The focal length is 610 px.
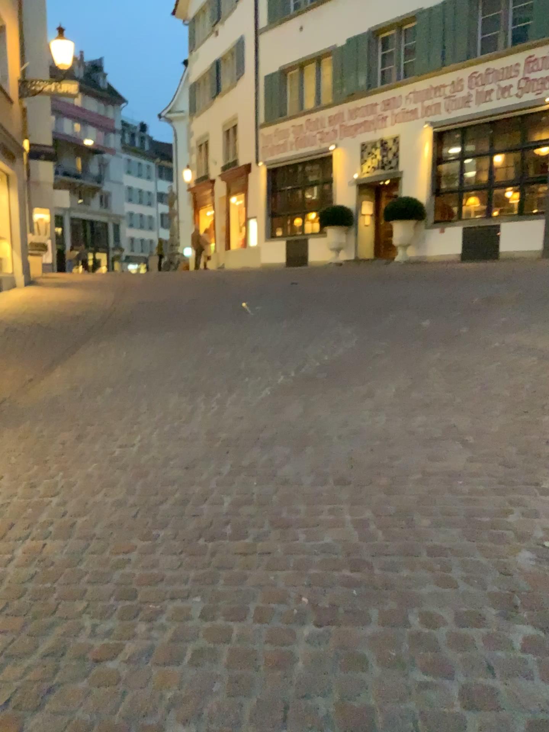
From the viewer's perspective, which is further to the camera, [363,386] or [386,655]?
[363,386]

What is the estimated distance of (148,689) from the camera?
1729 mm

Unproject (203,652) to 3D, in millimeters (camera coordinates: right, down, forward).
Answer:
(-216, 904, 1876)

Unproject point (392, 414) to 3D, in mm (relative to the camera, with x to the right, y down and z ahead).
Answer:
(796, 381, 4102)

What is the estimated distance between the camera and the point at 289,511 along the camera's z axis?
111 inches

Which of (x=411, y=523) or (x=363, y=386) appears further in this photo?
(x=363, y=386)

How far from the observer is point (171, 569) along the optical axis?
2.38 metres

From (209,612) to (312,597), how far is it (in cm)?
36

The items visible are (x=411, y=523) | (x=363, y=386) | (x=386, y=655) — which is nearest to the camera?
(x=386, y=655)

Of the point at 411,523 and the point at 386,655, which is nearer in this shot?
the point at 386,655

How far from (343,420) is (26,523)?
6.69 feet

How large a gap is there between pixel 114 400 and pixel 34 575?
242cm

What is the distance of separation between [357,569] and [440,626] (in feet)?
1.40

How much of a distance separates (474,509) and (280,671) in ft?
4.42

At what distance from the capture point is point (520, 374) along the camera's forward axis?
4.85 metres

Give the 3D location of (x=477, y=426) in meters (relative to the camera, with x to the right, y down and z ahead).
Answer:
(1.27, 0.42, 3.81)

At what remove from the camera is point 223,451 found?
360cm

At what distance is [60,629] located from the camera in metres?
2.04

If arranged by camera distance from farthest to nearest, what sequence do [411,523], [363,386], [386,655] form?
[363,386], [411,523], [386,655]

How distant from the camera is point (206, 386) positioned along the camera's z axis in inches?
196

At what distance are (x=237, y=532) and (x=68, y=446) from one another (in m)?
1.65

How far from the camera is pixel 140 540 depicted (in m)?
2.62

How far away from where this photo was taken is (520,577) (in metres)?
2.20
